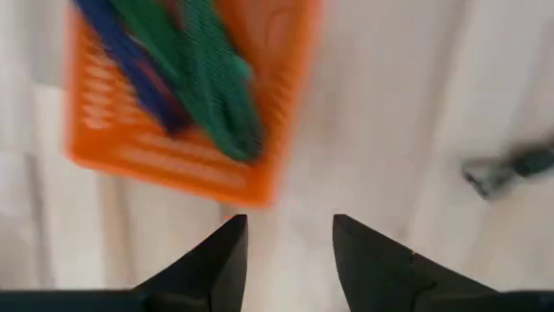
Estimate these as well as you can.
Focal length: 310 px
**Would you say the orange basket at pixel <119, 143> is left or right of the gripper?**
Left

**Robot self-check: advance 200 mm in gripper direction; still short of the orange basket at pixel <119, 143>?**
No

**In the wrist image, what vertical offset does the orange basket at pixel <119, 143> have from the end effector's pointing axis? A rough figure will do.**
Up: 10 mm

